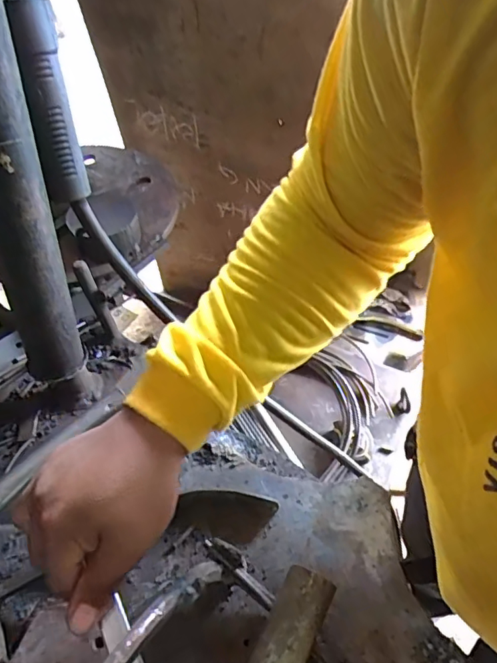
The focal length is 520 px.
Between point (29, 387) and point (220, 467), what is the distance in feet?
0.76

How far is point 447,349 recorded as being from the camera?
32.0 centimetres

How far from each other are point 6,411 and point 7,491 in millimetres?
119

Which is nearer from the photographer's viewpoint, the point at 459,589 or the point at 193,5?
the point at 459,589

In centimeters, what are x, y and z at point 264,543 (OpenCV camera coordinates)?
(1.2, 16.4, 39.5)

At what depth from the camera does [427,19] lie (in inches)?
7.71

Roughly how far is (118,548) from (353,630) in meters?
0.18

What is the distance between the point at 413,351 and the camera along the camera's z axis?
0.99m

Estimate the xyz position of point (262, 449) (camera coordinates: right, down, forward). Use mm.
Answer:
(12, 107, 465)

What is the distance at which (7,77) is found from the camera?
0.30 meters

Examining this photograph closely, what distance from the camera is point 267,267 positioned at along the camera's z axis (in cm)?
34.1

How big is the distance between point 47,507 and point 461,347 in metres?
0.26

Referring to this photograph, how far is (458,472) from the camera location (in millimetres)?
329

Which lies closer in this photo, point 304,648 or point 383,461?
point 304,648

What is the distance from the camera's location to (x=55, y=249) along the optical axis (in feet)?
1.30

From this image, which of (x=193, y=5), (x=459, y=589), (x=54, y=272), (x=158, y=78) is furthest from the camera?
(x=158, y=78)

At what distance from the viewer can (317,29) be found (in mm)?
847

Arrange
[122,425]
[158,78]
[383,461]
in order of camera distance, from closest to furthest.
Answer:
1. [122,425]
2. [383,461]
3. [158,78]

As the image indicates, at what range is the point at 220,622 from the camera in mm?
364

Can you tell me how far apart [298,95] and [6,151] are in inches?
29.10

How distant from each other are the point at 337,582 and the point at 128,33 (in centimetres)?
88.6

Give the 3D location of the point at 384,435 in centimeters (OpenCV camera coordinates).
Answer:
(20.3, 15.7, 77.9)

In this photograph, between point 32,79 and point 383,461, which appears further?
point 383,461
